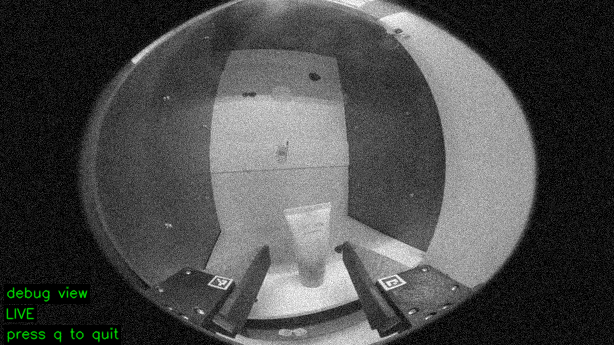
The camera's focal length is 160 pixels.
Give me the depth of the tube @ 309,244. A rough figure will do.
It's roughly 14 cm from the lens.
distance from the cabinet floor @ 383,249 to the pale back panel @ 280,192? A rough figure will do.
approx 27 cm
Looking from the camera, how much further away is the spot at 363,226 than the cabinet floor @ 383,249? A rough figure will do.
My estimate is 12 cm.
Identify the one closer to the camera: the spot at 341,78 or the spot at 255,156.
The spot at 255,156, by the look of it.
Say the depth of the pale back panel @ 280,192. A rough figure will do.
Its depth is about 37 cm.
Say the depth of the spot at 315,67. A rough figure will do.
Close to 38 cm.
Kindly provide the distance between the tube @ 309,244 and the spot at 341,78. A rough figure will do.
Somewhere around 52 cm.
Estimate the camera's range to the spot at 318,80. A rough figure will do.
That's 39 cm.
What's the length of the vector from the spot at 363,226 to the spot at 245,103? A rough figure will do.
About 47 cm, straight-line.
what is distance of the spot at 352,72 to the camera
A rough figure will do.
Around 34 cm.
